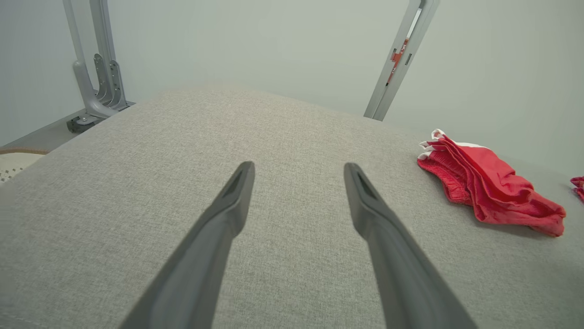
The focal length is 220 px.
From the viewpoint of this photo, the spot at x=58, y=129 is 29.3 inches away.
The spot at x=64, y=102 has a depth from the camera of 28.3 inches.
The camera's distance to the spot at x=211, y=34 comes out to 29.4 inches.
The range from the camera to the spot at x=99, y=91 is 33.2 inches.
